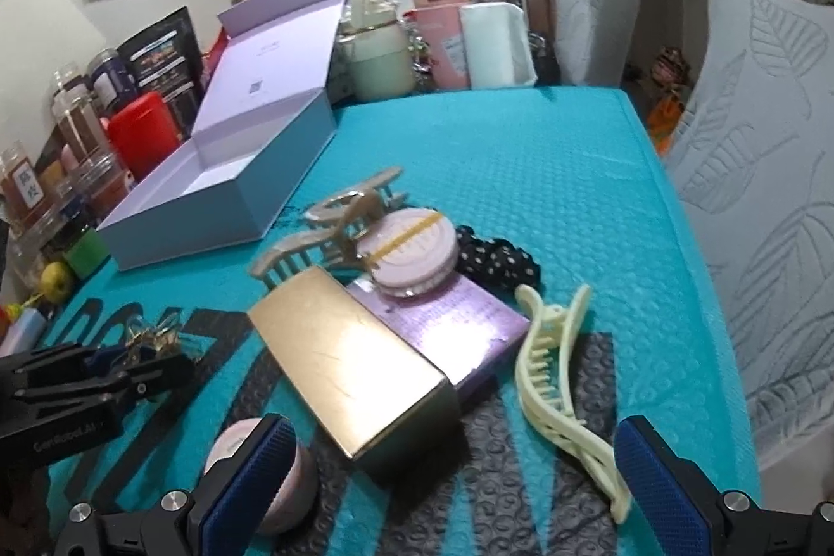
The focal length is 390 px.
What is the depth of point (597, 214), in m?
0.234
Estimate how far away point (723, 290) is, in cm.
25.4
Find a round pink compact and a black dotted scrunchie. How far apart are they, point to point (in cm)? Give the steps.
Round pink compact: pixel (409, 253), depth ≈ 19.3 cm
Black dotted scrunchie: pixel (498, 263), depth ≈ 19.1 cm
Difference in the image plane ≈ 4.4 cm
Depth difference = 19.3 - 19.1 = 0.2 cm
Straight-line distance = sqrt(difference in the image plane^2 + depth difference^2) = sqrt(4.4^2 + 0.2^2) = 4.4 cm
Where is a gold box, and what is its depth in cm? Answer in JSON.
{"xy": [352, 370], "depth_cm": 13.6}
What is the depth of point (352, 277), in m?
0.230
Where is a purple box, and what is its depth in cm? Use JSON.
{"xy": [456, 326], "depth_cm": 17.3}
